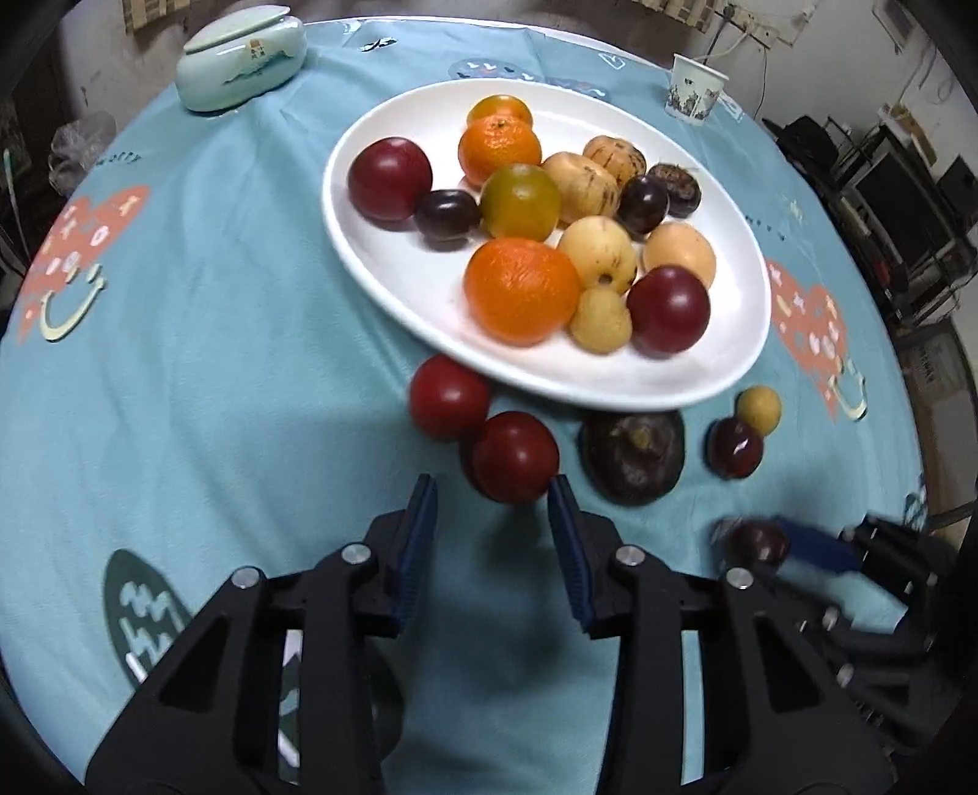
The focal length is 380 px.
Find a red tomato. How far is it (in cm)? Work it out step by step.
Pixel: (450, 399)
Endpoints: (411, 381), (483, 421)
Apparent span = √((483 - 411)² + (421 - 381)²) = 82 px
Actual span ≈ 2.9 cm
Distance from the camera = focal length · actual span / apparent span = 380 · 2.9 / 82 = 13.4 cm
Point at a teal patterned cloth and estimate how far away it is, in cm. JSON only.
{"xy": [215, 421], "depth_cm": 12.2}
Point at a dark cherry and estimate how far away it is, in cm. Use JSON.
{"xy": [735, 448], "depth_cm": 14.5}
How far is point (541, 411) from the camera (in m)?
0.152
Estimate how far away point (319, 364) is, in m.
0.141
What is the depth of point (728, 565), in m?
0.127
